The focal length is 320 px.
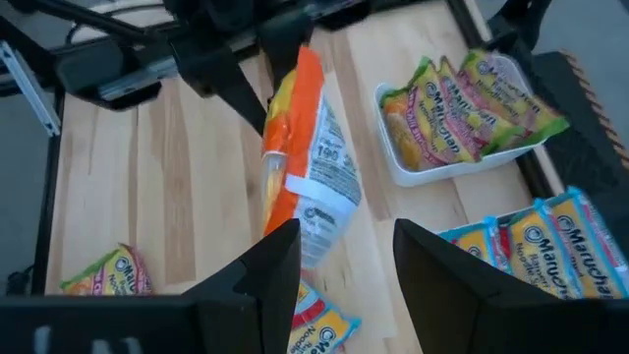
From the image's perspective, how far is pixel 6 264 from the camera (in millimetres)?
476

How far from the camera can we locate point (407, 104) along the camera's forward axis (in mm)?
418

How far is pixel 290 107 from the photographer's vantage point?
0.522 ft

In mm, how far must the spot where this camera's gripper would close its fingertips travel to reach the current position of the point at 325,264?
352

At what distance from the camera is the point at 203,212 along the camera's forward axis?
1.595 ft

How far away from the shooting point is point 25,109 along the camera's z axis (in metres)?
0.577

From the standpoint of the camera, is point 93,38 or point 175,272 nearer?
point 175,272

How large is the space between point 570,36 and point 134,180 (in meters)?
1.999

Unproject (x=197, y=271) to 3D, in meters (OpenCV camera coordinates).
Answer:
(-0.176, 0.134, 0.458)

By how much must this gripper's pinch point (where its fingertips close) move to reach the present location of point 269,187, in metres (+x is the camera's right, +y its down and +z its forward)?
(-0.034, -0.015, 0.041)

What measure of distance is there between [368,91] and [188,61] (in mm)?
403

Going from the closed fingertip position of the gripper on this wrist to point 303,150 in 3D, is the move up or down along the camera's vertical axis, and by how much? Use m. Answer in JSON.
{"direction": "up", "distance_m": 0.032}

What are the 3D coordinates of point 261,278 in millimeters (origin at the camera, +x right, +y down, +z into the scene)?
(-12, 21, 66)

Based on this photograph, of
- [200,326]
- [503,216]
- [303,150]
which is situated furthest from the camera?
[503,216]

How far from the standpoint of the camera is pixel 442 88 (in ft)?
1.225

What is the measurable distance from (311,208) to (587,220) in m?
0.342

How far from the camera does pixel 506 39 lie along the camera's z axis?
50.0 cm

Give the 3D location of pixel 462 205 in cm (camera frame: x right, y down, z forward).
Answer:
(20.6, 3.7, 45.6)

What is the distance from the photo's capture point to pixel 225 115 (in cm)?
54.0

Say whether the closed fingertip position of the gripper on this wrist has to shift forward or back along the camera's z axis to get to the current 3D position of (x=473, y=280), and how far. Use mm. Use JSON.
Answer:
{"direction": "back", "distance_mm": 45}

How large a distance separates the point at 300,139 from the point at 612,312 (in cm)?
13.0

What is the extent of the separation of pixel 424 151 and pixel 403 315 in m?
0.216

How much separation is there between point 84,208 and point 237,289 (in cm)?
57.2

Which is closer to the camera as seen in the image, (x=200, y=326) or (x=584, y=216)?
(x=200, y=326)

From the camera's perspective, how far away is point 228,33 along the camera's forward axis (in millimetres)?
181

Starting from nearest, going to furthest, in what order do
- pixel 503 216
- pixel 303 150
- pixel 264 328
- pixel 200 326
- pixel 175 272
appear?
pixel 200 326
pixel 264 328
pixel 303 150
pixel 503 216
pixel 175 272

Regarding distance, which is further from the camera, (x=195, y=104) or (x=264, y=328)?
(x=195, y=104)
